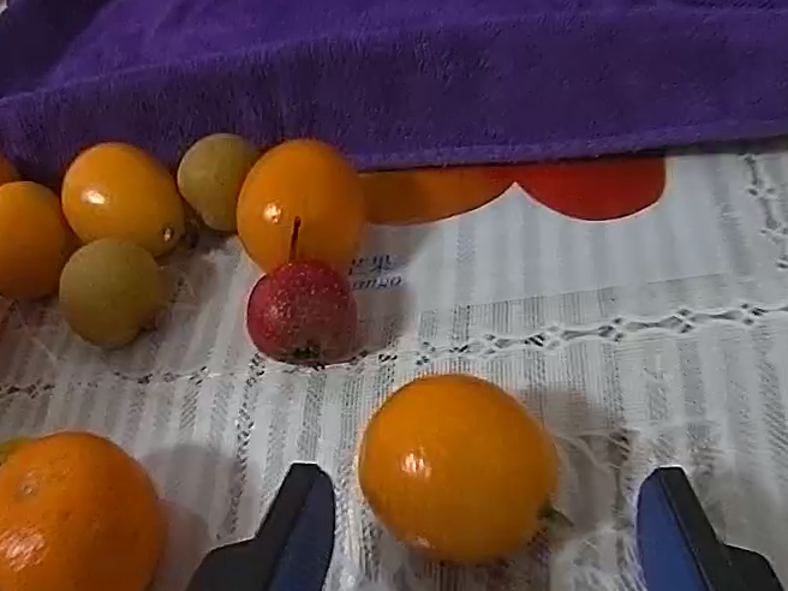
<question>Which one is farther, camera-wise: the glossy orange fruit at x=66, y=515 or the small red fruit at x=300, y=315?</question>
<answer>The small red fruit.</answer>
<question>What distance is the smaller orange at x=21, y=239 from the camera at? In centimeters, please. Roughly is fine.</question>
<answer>Roughly 18cm.</answer>
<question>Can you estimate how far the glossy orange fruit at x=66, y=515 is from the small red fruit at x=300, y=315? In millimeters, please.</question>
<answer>Roughly 63mm.</answer>
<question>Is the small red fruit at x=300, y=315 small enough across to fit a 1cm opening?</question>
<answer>No.</answer>
